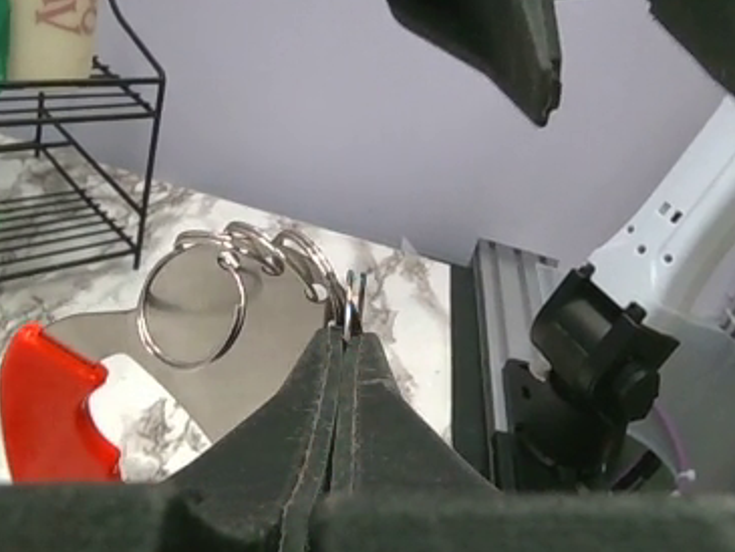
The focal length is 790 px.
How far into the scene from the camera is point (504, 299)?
0.779 metres

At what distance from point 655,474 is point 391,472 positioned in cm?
59.4

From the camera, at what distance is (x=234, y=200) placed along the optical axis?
2.776ft

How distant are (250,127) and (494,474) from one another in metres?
0.428

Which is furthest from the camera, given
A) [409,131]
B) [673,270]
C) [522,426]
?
[409,131]

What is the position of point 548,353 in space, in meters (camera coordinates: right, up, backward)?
(0.127, -0.054, -0.550)

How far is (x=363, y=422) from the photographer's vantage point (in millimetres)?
98

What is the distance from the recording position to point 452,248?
0.860m

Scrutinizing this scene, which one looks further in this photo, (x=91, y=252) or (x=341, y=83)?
(x=341, y=83)

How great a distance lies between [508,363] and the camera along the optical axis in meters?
0.675

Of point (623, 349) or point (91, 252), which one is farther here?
point (91, 252)

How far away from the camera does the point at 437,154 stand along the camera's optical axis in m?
0.803

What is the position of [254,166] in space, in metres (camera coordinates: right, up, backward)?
(-0.118, 0.115, -0.825)

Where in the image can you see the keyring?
(212, 297)

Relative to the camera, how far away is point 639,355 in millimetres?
510

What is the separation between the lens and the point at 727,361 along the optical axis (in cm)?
79.2

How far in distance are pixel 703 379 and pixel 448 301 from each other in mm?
258
